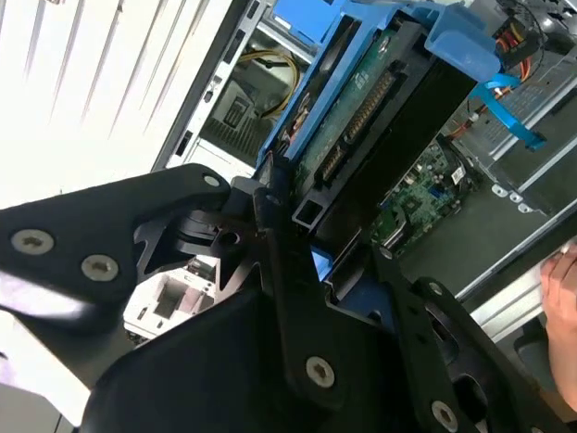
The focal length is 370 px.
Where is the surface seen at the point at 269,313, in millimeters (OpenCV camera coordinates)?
(-4, 20, 75)

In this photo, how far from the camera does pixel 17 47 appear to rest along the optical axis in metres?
0.440

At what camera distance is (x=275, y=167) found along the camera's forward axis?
0.146 metres

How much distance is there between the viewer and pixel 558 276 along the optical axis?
1.773 ft

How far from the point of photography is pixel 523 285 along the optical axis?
1.970 ft

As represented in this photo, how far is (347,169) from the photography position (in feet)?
0.384

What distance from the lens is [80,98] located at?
471 millimetres

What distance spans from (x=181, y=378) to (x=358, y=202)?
0.081m

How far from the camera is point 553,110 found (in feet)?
1.418

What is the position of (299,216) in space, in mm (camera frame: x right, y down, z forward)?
(4, 0, 124)

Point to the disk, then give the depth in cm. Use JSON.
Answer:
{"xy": [380, 131], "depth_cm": 11.0}

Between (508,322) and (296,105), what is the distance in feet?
2.110

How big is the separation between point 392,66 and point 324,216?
0.166ft

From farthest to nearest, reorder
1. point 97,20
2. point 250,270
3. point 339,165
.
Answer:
1. point 97,20
2. point 339,165
3. point 250,270

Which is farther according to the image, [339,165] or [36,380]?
[339,165]

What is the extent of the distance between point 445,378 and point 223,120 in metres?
0.341

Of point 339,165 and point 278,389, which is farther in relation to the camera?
point 339,165

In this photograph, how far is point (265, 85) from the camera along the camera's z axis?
0.440m
